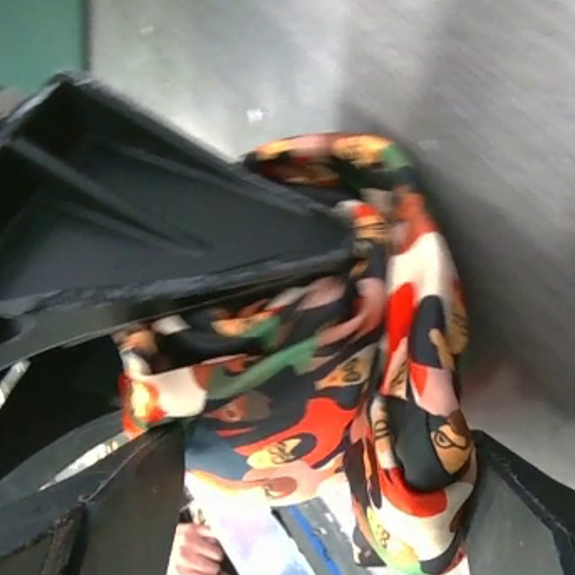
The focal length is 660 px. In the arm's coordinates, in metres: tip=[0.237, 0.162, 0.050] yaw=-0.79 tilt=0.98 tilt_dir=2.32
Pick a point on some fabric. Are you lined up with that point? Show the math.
Fabric: pixel (317, 383)
Spot straight below the gripper: (329, 435)
Gap right in the picture ≈ -0.006 m
Gap up in the picture ≈ 0.012 m
Picture right, in the arm's axes = (cos(yaw), sin(yaw)) = (cos(-0.79), sin(-0.79)) = (0.704, -0.710)
Picture up, in the arm's axes = (-sin(yaw), cos(yaw)) = (0.710, 0.704)
Move = gap right × picture right + gap up × picture up = -0.006 × (0.704, -0.710) + 0.012 × (0.710, 0.704) = (0.004, 0.013) m
New position = tip + move = (0.237, 0.162) + (0.004, 0.013) = (0.241, 0.175) m
Distance to move = √(0.004² + 0.013²) = 0.014 m
Lined up (within 0.02 m)? 0.014 < 0.02, so yes
